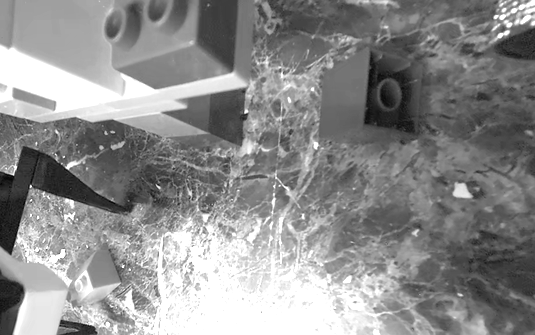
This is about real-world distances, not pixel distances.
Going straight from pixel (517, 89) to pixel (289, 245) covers eleven centimetres.
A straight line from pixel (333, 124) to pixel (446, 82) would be five centimetres long.
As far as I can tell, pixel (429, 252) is fifteen centimetres from the camera.
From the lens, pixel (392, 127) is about sixteen centimetres away.
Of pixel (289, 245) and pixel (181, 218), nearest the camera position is pixel (289, 245).
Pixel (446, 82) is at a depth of sixteen centimetres.
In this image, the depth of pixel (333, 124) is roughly sixteen centimetres.
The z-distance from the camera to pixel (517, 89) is fifteen centimetres.
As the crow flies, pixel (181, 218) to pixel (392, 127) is fourteen centimetres.
